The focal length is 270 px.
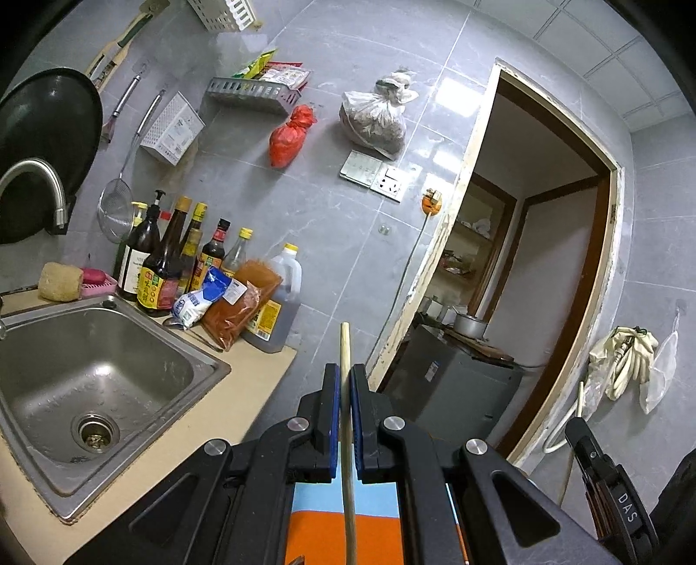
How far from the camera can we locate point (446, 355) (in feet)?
3.688

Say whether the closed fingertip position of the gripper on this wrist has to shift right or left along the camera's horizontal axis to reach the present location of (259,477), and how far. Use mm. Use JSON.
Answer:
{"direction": "left", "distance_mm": 20}

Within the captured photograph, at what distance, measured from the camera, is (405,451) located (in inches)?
2.52

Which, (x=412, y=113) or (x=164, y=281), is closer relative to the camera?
(x=164, y=281)

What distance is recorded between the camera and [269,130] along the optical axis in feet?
2.033

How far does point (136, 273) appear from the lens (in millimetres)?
466

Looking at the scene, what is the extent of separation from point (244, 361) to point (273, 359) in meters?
0.085

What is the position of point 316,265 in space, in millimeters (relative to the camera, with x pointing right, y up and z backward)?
(-67, 96, -672)

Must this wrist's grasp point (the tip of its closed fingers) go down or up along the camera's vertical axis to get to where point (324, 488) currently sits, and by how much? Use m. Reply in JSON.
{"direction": "down", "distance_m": 0.197}

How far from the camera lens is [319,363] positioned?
0.708 metres

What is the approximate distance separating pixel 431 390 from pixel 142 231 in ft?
3.950

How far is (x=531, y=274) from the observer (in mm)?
1392

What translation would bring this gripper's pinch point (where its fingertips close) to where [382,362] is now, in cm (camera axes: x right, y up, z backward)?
(10.5, -12.7, -58.3)

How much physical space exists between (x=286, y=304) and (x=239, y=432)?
325 mm

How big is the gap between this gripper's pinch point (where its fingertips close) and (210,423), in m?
0.284

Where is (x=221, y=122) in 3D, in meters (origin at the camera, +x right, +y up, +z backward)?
(-0.371, 0.547, -0.613)

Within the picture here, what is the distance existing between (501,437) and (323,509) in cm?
124.1

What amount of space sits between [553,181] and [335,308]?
178.1 cm

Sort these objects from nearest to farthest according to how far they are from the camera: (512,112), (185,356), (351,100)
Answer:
(185,356) < (351,100) < (512,112)

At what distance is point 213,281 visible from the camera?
0.590 meters

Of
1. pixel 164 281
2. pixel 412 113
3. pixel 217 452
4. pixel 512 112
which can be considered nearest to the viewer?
pixel 217 452

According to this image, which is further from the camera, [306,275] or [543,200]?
[543,200]

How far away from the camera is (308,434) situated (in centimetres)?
7.5

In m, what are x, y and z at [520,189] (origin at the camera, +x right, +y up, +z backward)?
(1.443, 0.930, -1.690)

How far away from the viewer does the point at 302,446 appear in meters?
0.073

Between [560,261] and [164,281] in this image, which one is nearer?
[164,281]

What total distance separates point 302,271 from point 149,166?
0.509 m
